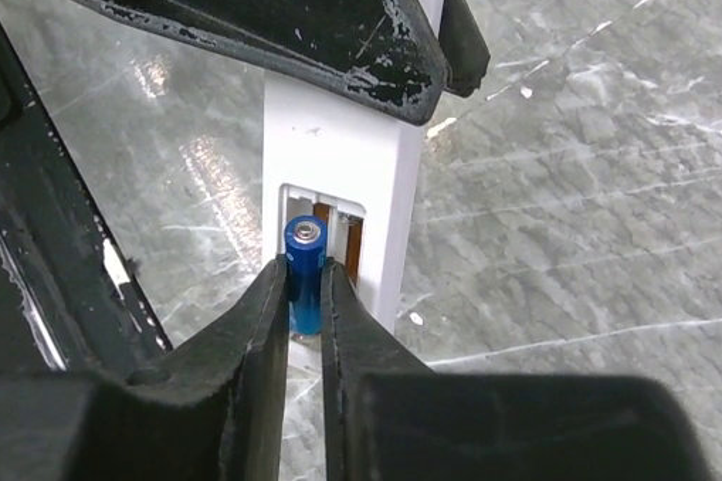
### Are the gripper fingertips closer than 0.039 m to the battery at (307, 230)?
yes

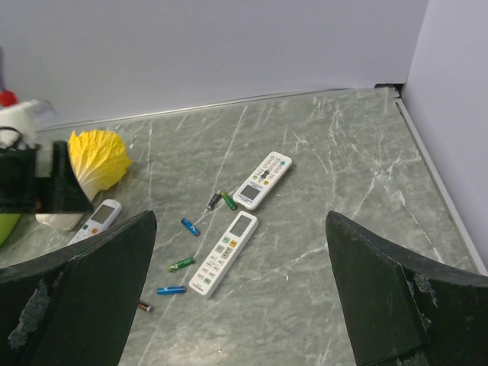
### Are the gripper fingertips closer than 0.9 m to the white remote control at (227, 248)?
yes

